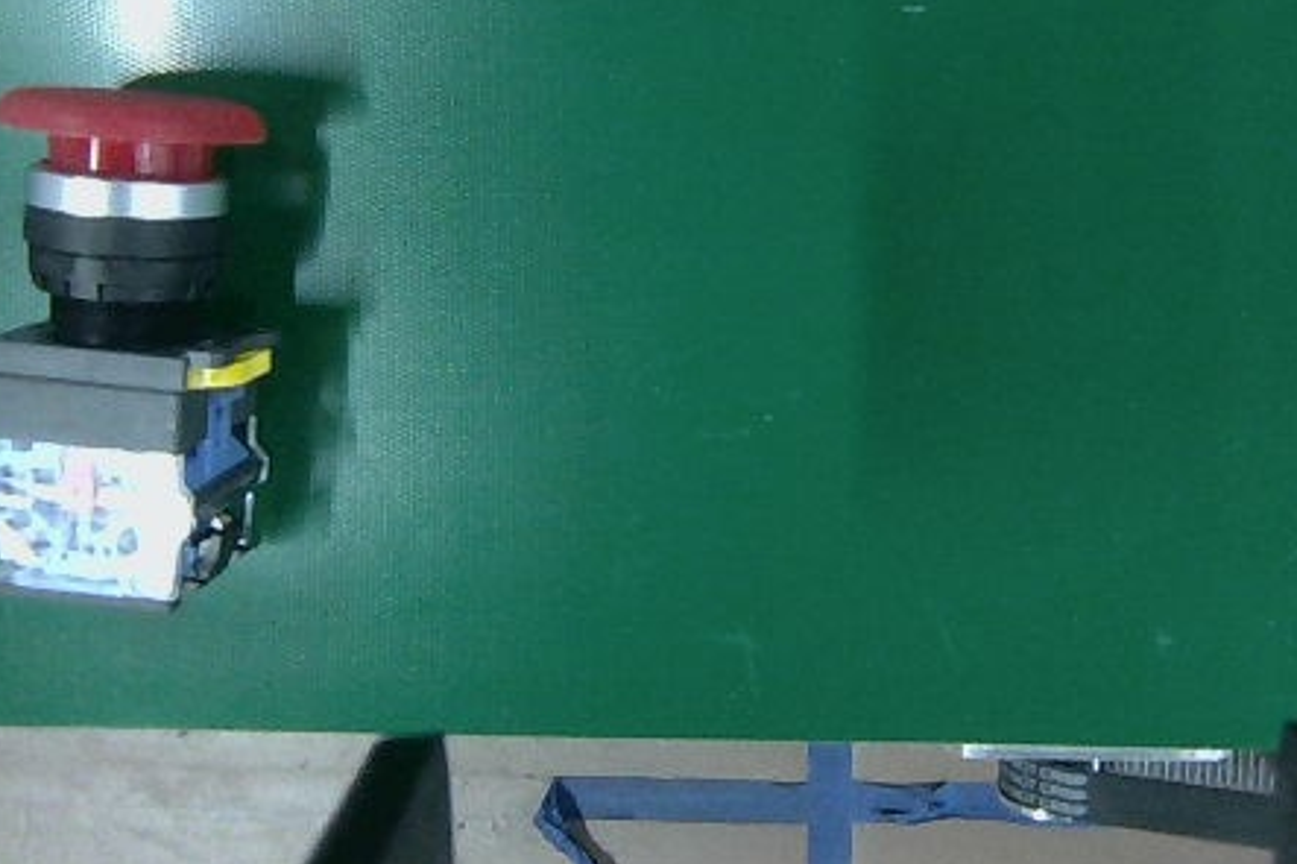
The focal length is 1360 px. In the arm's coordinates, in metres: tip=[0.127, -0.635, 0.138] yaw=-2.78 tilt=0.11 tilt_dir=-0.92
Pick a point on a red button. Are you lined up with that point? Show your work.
Red button: at (106, 347)
Where the gripper would land: (840, 604)
Offset right in the picture ≈ -0.114 m
Offset up in the picture ≈ 0.047 m
Picture right, in the arm's axes = (cos(yaw), sin(yaw)) = (cos(-2.78), sin(-2.78)) = (-0.935, -0.354)
Picture up, in the arm's axes = (-sin(yaw), cos(yaw)) = (0.354, -0.935)
Move = offset right × picture right + offset up × picture up = -0.114 × (-0.935, -0.354) + 0.047 × (0.354, -0.935) = (0.123, -0.004) m
New position = tip + move = (0.127, -0.635) + (0.123, -0.004) = (0.250, -0.639) m
Distance to move = √(0.123² + (-0.004)²) = 0.123 m
Lined up (within 0.02 m)? 0.123 ≥ 0.02, so no
